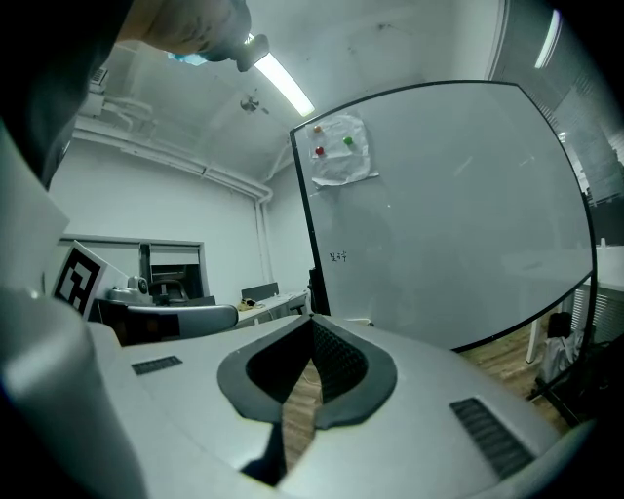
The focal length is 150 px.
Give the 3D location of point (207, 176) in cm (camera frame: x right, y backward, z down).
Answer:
(-161.2, -186.7, -107.5)

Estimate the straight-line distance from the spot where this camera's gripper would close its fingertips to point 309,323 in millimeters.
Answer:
8

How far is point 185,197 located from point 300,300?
8.034 ft

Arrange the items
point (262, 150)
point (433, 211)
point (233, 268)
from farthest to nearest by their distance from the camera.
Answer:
point (262, 150) → point (233, 268) → point (433, 211)

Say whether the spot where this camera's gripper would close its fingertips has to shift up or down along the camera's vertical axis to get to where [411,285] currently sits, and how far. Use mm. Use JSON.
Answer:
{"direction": "down", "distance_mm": 47}

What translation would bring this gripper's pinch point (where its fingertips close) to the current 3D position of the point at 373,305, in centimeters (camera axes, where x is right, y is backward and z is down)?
(17.7, -26.9, 10.9)

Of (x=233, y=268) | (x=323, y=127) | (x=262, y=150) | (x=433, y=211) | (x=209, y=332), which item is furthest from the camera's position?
(x=262, y=150)

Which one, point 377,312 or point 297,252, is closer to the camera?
point 377,312

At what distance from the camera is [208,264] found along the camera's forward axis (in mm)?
1859

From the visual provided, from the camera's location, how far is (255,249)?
2.68m

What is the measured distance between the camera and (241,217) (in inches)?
100.40

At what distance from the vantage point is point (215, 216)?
6.958 feet

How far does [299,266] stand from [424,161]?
2.42m

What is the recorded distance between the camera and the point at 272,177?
117.97 inches

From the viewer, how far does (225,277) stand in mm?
2037

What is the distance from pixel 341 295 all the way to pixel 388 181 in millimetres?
353

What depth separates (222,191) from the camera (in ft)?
7.57

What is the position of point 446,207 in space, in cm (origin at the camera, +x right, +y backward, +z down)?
(35.1, -30.3, -10.4)

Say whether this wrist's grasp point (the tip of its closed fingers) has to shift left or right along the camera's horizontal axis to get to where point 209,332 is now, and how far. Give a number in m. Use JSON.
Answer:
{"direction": "left", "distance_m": 0.087}

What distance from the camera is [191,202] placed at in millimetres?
1802

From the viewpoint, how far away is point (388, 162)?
36.7 cm

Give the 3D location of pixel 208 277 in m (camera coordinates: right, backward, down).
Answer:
(-1.467, -1.814, 0.430)

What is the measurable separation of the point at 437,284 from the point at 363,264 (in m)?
0.21

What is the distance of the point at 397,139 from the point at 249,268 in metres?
2.59

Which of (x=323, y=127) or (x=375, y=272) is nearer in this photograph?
(x=375, y=272)

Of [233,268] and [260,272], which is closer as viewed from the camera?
[233,268]

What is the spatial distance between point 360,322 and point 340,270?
15.8cm
